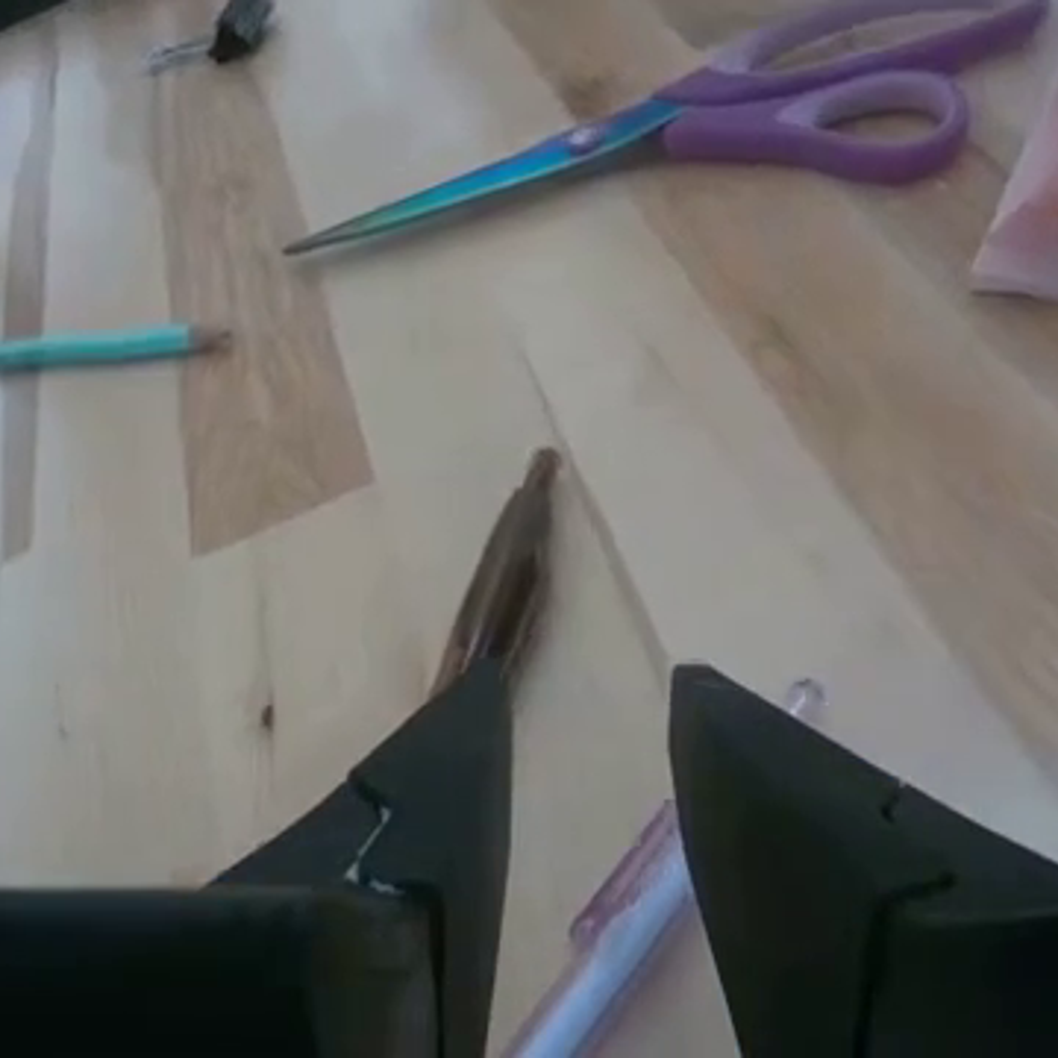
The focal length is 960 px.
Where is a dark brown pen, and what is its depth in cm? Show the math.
Pixel: (504, 603)
Edge pixels: (478, 567), (544, 592)
Span in the image = sqrt((544 - 478)**2 + (592 - 567)**2) = 71 px
Actual span ~ 1.4 cm
Distance from the camera = focal length * actual span / span in the image = 960 * 1.4 / 71 = 18.9 cm
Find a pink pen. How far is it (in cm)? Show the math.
Pixel: (621, 927)
Edge pixels: (578, 921), (644, 965)
Span in the image = sqrt((644 - 578)**2 + (965 - 921)**2) = 79 px
Actual span ~ 1.2 cm
Distance from the camera = focal length * actual span / span in the image = 960 * 1.2 / 79 = 14.6 cm
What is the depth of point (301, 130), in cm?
32.9
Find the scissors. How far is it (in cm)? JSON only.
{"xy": [745, 113], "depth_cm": 25.0}
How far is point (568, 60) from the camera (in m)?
0.307
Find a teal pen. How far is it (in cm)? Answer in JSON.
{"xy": [124, 348], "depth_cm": 27.6}
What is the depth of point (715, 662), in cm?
17.1
